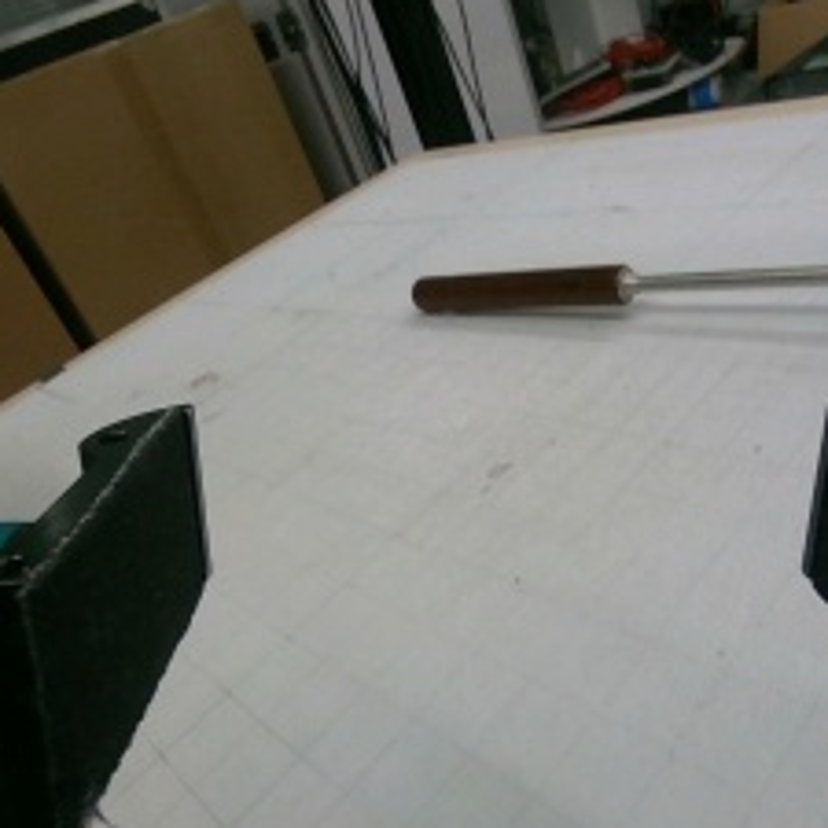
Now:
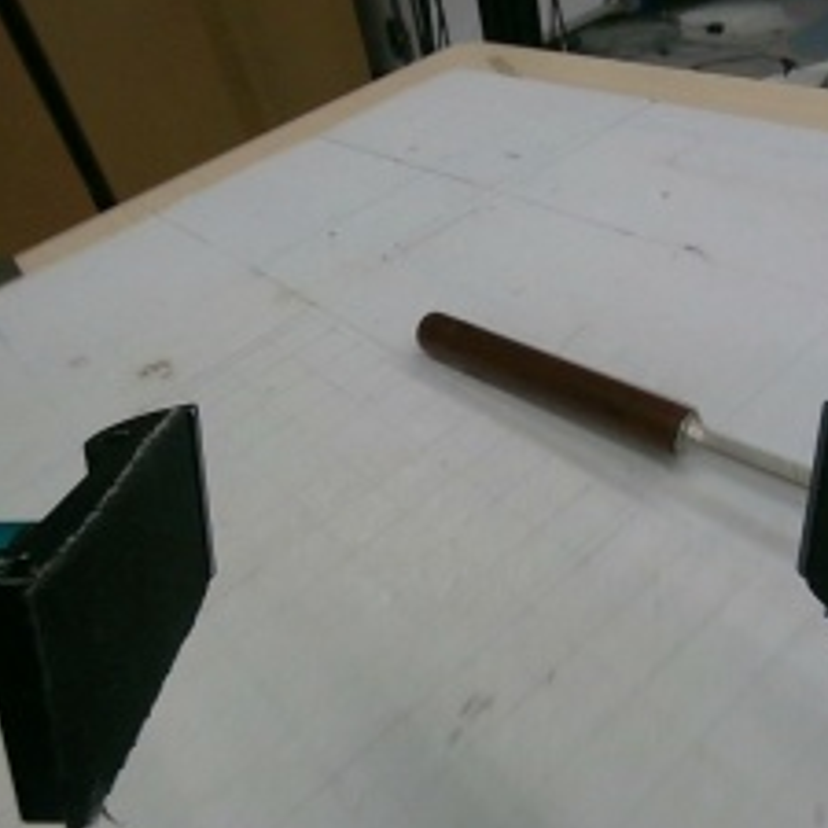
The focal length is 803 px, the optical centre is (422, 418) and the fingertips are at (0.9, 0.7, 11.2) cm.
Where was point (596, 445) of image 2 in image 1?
[562, 323]
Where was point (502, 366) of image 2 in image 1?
[480, 293]
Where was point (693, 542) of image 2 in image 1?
[646, 350]
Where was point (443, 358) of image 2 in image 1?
[436, 309]
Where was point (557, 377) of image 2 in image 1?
[522, 283]
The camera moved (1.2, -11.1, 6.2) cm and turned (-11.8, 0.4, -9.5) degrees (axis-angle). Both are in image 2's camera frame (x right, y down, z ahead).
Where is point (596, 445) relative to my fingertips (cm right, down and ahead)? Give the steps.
Same point in image 1: (562, 323)
Lens distortion: small
Corrected for the turn = (562, 323) rotated by (11.8, -0.4, 9.5) degrees = (591, 175)
Disparity in y = 175 - 445 = -270 px
Pixels from centre = 175 - 418 = -243 px
Depth = (focal length × move down - pixels from centre × move ahead) / disparity = (803 × (-11.1) - (-243) × 6.2) / (-270) = (-8913.3 - (-1506.6)) / (-270) = -7406.7 / (-270) = 27.4 cm
Right of the camera = (x - centre x) × depth / focal length = (596 - 422) × 27.4 / 803 = 5.9 cm
Down from the camera = (y - centre y) × depth / focal length = (445 - 418) × 27.4 / 803 = 0.9 cm
From the fingertips = (right, down, depth) - fingertips = (5.9, 0.9, 27.4) - (0.9, 0.7, 11.2) = (5.0, 0.2, 16.2) cm
If I closed now, would that point be between the fingertips? no
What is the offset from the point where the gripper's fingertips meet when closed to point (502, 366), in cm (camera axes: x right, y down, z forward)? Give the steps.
Same point in image 1: (480, 293)
Lens distortion: small
Corrected for the turn = (480, 293) rotated by (11.8, -0.4, 9.5) degrees = (512, 128)
Disparity in y = 128 - 366 = -238 px
Pixels from centre = 128 - 418 = -290 px
Depth = (focal length × move down - pixels from centre × move ahead) / disparity = (803 × (-11.1) - (-290) × 6.2) / (-238) = (-8913.3 - (-1798)) / (-238) = -7115.3 / (-238) = 29.9 cm
Right of the camera = (x - centre x) × depth / focal length = (502 - 422) × 29.9 / 803 = 3.0 cm
Down from the camera = (y - centre y) × depth / focal length = (366 - 418) × 29.9 / 803 = -1.9 cm
From the fingertips = (right, down, depth) - fingertips = (3.0, -1.9, 29.9) - (0.9, 0.7, 11.2) = (2.1, -2.6, 18.7) cm
If I closed now, would that point be between the fingertips? no
